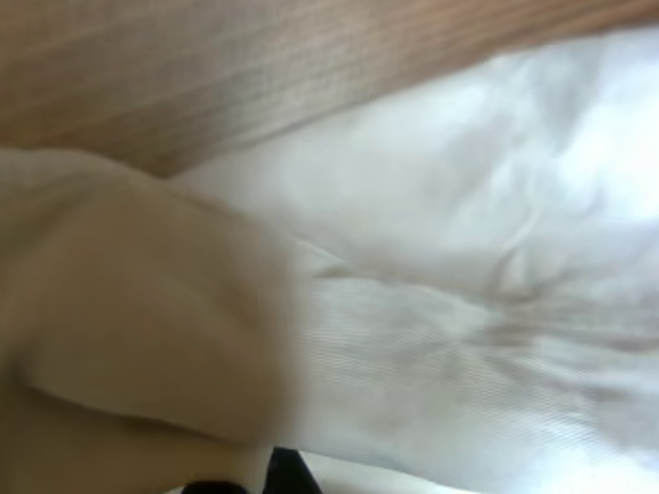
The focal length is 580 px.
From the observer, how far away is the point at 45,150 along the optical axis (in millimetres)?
160

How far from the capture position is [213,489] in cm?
6.9

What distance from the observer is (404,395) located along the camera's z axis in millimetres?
185

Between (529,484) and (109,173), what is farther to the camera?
(529,484)

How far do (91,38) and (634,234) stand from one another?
17.8 centimetres

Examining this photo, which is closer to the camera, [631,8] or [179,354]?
[179,354]

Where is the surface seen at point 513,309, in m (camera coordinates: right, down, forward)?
(0.058, 0.020, 0.193)

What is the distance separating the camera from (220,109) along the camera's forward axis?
0.169m

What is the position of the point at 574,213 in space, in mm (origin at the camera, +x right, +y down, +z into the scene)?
(76, -11, 193)

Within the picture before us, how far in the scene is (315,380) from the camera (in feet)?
0.588

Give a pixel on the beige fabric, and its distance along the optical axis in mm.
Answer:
(41,359), 156 mm

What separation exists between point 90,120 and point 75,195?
2.2 cm

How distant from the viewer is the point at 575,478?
0.196 m

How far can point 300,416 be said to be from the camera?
179mm

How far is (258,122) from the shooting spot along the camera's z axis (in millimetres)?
172

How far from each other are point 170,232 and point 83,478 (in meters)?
0.077

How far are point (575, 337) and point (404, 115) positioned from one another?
0.299 ft
